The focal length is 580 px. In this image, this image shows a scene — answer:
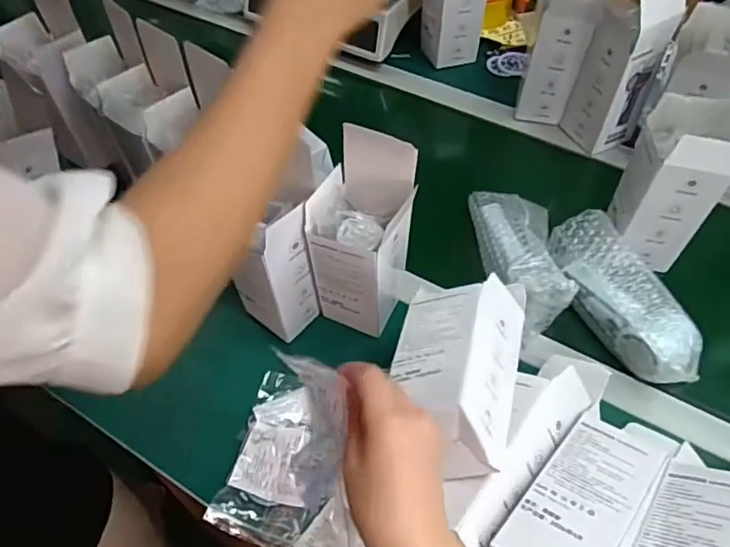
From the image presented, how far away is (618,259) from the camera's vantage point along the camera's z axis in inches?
24.65

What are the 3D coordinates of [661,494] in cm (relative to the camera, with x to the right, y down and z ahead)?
(23.2, 17.2, 45.1)

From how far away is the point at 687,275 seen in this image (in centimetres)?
87.7

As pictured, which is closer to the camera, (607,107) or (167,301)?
(167,301)

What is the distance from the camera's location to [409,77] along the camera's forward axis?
929 millimetres

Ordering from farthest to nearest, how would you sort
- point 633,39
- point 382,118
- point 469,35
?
point 382,118, point 469,35, point 633,39

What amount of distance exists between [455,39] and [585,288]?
47.1 cm

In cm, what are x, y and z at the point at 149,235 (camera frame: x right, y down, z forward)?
(-10.2, -1.8, 27.4)

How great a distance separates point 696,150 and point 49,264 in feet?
1.86

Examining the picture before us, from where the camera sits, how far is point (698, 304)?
0.88 meters

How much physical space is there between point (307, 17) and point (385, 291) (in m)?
0.33

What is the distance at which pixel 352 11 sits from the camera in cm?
37.2

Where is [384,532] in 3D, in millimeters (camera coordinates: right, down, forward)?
(11, 141, 313)

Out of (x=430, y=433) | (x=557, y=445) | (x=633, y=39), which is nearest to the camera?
(x=430, y=433)

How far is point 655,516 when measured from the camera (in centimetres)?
43.8

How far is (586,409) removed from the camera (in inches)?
20.67

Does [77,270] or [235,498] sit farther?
[235,498]

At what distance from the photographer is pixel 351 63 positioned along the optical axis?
0.92m

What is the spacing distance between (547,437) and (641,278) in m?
0.23

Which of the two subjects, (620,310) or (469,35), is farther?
(469,35)

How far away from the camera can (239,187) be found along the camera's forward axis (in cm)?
30.6

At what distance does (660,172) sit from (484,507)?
14.99 inches

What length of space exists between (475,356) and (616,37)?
1.540 ft
